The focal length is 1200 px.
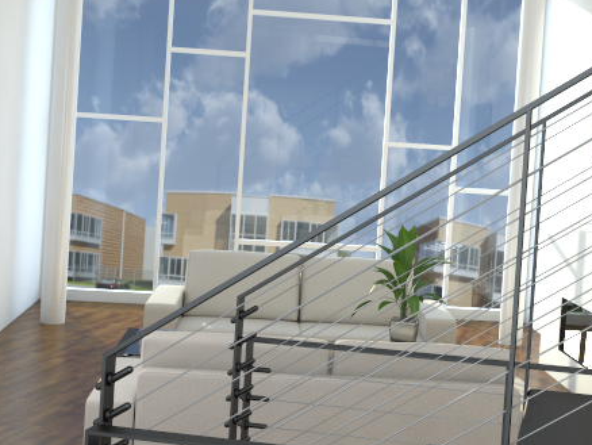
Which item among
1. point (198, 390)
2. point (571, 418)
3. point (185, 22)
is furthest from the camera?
point (185, 22)

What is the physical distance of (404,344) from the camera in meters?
4.08

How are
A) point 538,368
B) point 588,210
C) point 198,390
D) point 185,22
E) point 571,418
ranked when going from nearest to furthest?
point 571,418 < point 538,368 < point 198,390 < point 588,210 < point 185,22

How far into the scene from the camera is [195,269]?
22.0ft

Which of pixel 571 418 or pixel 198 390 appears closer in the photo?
pixel 571 418

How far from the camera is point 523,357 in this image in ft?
23.4

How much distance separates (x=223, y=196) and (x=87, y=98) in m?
1.16

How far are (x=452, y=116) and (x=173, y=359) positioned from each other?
15.8ft

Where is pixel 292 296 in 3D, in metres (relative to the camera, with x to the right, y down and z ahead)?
(-0.02, 0.41, 6.66)

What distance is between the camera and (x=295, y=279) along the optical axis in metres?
6.71

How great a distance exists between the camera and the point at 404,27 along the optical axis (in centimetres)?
840

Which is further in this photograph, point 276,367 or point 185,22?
point 185,22

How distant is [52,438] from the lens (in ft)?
15.7

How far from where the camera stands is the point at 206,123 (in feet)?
27.5

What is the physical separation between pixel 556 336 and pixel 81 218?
3509 millimetres

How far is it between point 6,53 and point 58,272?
4.68 feet

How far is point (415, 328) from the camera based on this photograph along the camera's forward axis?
536 centimetres

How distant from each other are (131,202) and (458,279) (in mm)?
2376

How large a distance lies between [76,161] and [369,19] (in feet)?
7.43

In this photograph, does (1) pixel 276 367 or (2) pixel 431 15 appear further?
(2) pixel 431 15

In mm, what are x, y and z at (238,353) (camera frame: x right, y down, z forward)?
(-145, 334, 3094)

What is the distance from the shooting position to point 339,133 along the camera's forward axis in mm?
8440

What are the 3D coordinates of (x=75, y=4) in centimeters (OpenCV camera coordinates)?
(-133, -131, 726)
